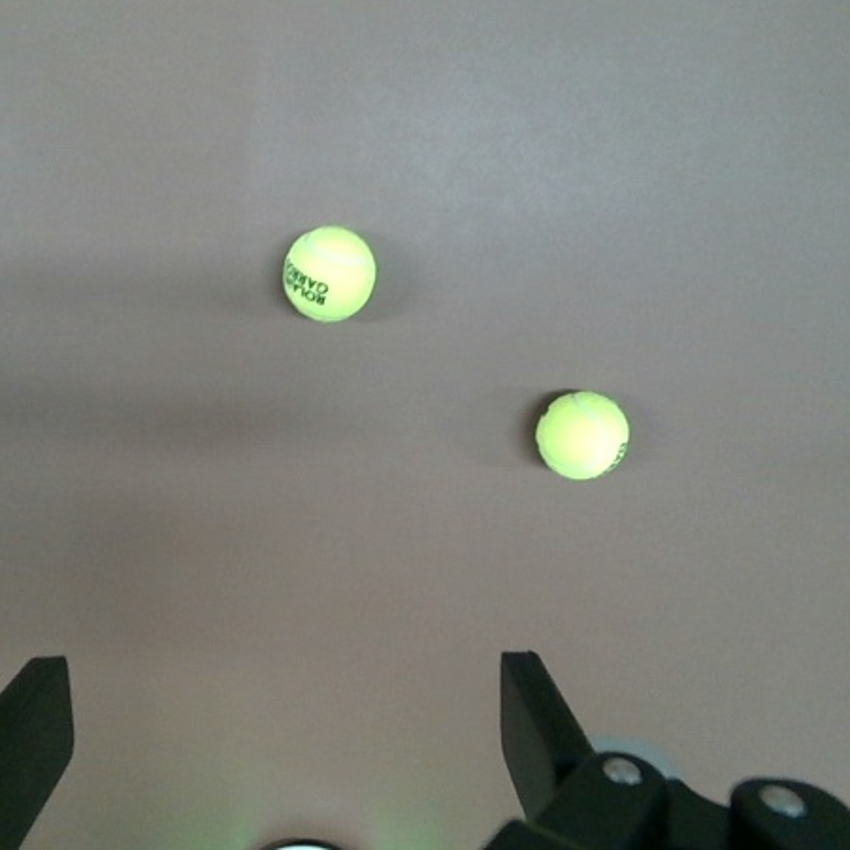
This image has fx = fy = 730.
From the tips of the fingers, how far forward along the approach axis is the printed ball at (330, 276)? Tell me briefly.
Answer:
Still 36.2 centimetres.
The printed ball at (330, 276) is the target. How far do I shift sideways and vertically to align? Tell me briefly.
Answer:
1.2 centimetres right and 10.6 centimetres up, roughly.
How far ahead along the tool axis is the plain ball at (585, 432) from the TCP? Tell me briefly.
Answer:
Around 37.5 centimetres forward.
